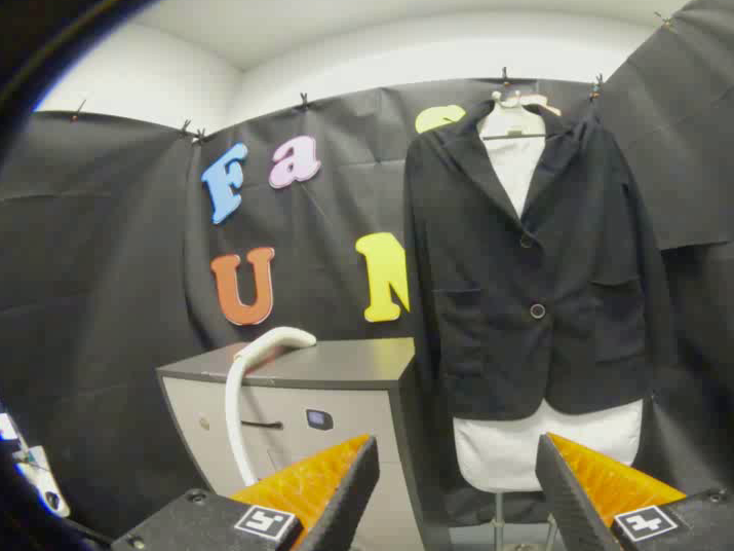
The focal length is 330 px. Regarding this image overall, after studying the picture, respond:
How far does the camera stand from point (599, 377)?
393mm

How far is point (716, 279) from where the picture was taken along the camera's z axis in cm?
41.3

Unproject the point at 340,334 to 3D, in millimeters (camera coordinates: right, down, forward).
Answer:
(-94, 221, 1096)

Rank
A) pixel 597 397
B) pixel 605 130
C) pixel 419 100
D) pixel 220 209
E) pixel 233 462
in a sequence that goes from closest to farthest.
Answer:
1. pixel 597 397
2. pixel 605 130
3. pixel 233 462
4. pixel 419 100
5. pixel 220 209

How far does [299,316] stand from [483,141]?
857 millimetres

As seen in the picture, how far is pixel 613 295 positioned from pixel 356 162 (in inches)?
36.52

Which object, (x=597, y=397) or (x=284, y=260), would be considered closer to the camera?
(x=597, y=397)

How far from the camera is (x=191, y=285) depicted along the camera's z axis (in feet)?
4.13

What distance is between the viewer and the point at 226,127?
4.062ft

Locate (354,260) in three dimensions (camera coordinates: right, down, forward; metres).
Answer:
(-0.042, -0.056, 1.077)

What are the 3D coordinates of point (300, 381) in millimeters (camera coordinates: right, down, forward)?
(-111, 180, 482)

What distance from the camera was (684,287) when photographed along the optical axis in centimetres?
53.3

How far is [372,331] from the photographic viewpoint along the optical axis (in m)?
1.07

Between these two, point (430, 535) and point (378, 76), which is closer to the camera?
point (430, 535)

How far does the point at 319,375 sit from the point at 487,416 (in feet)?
0.92

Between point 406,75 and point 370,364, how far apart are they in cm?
121.9

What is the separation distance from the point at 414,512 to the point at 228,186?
1.34 metres

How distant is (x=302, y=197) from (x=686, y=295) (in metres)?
1.22

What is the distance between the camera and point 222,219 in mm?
1219

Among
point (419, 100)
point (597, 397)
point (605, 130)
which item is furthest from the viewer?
point (419, 100)

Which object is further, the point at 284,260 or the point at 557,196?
the point at 284,260

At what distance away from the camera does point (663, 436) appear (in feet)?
1.77

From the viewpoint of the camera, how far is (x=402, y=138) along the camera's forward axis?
1.05 m
